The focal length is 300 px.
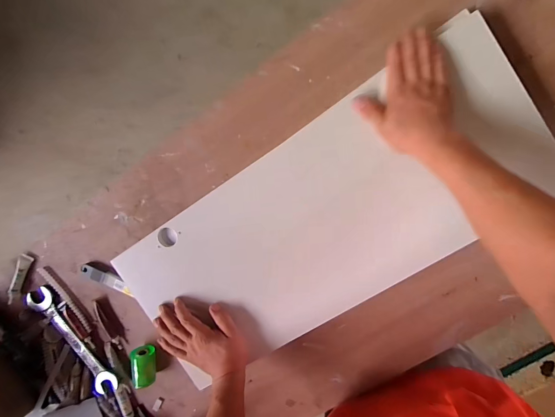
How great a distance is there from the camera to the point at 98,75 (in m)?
1.30

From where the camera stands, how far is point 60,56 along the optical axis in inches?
49.56

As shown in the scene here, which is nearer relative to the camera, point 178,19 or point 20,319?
point 20,319

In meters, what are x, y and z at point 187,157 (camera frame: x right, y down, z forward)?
(-0.160, -0.090, 0.541)

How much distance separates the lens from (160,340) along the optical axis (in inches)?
21.73

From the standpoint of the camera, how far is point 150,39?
1.22m

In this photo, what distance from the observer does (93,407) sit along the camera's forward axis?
628 mm

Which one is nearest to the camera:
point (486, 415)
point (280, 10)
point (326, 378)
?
point (486, 415)

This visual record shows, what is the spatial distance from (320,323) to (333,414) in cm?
17.9

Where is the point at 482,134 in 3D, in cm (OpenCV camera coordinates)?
(33.5, -12.0, 49.6)

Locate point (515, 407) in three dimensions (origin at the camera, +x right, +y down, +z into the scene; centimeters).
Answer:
(36.4, 30.4, 46.4)

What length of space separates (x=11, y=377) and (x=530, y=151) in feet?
3.44

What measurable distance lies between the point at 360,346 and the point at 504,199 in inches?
13.96

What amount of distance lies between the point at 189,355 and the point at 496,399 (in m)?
0.50

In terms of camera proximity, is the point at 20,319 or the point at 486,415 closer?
the point at 486,415

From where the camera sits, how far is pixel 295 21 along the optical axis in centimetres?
121.3

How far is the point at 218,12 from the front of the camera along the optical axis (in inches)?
47.81

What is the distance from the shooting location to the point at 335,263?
0.50 m

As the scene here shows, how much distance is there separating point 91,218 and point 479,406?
2.401 ft

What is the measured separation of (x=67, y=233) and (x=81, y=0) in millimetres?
1137

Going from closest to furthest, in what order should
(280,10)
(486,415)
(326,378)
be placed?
(486,415) < (326,378) < (280,10)

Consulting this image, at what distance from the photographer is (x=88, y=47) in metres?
1.26

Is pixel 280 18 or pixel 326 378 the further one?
pixel 280 18
